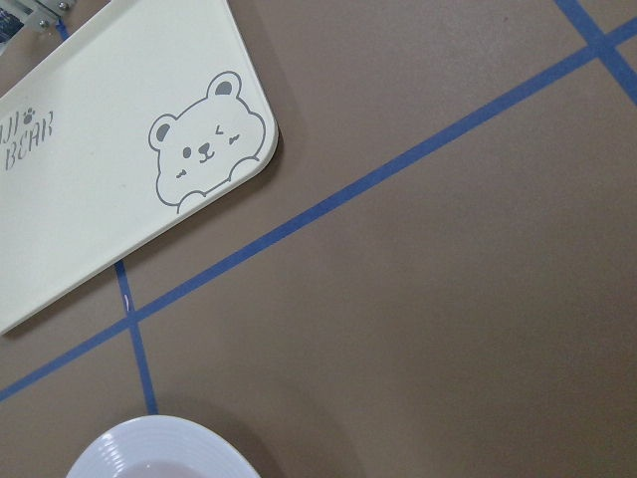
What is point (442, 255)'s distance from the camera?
28.9 centimetres

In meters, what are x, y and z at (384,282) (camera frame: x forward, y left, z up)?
(0.302, -0.043, -0.029)

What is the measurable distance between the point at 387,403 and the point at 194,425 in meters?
0.13

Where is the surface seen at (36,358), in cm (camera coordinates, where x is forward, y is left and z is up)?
(42.9, 26.5, -11.3)

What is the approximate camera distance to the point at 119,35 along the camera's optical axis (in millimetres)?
468

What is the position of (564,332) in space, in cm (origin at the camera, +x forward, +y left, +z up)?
(25.3, -13.5, -5.2)

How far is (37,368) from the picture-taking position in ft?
1.40

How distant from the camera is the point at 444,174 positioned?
11.78 inches

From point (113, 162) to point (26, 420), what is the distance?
250 mm

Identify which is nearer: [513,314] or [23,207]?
[513,314]

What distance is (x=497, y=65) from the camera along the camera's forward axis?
29.8 cm

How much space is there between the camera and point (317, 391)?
1.005 ft

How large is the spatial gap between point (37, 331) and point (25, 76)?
0.968 feet

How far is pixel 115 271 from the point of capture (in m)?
0.41

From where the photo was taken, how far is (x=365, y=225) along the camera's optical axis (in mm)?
315

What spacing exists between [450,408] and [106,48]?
466 millimetres

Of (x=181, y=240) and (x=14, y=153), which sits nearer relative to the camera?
(x=181, y=240)

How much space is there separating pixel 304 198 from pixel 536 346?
18.0cm

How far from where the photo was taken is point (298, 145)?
1.152 feet

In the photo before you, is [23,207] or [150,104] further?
[23,207]

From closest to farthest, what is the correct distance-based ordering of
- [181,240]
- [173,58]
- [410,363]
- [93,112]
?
[410,363] → [181,240] → [173,58] → [93,112]

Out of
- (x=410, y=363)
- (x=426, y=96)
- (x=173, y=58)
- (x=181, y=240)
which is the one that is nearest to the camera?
(x=410, y=363)

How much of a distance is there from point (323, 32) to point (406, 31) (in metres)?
0.07
